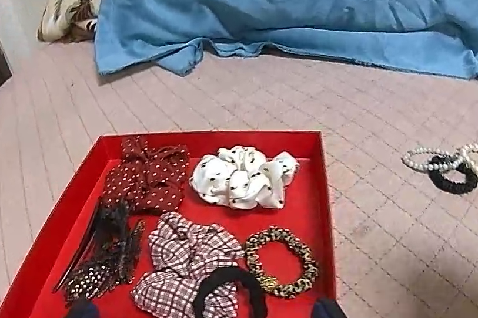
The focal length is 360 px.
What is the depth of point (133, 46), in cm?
59.8
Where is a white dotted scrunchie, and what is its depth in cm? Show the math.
Location: (246, 180)
Opposite edges: (192, 171), (290, 184)
Size in the image = √((290 - 192)² + (184 - 171)²) = 99 px
True size ≈ 8.4 cm
Depth = focal length · true size / size in the image = 360 · 8.4 / 99 = 30.5 cm
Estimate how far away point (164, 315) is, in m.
0.23
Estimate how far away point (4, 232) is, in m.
0.35
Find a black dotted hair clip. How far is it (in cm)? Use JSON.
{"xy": [105, 262], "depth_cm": 25.6}
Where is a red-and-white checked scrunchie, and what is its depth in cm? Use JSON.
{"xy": [181, 268], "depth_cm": 24.7}
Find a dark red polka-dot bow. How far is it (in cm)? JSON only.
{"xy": [146, 180], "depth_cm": 32.7}
